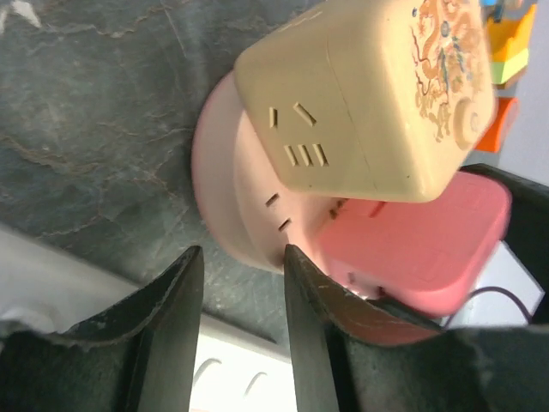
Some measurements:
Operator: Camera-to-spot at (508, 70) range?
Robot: 355 mm
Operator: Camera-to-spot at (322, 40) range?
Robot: 89 mm
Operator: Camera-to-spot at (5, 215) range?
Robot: 108 mm
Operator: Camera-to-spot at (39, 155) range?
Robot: 111 mm
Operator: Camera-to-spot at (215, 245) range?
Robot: 180 mm
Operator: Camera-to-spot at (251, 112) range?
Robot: 120 mm
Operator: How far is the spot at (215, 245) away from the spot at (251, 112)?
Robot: 80 mm
